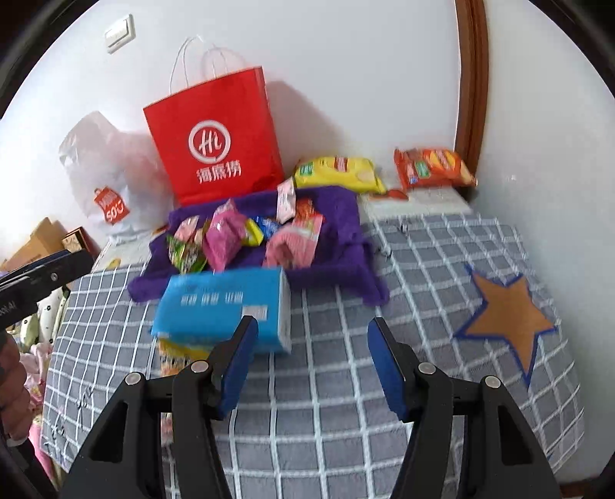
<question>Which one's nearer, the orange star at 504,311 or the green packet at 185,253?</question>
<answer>The orange star</answer>
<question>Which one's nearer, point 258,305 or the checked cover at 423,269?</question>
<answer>Point 258,305</answer>
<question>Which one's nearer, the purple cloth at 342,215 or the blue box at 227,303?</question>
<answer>The blue box</answer>
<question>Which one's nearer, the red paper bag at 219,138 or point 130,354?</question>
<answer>Point 130,354</answer>
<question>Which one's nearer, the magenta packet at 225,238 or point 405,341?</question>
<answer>Point 405,341</answer>
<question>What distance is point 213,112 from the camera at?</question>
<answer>~324 mm</answer>
